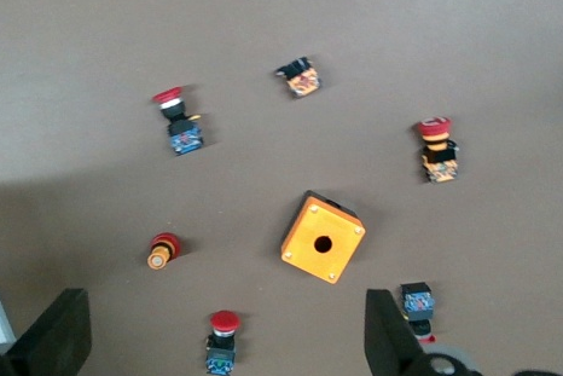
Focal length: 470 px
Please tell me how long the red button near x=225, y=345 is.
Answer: 8.5 cm.
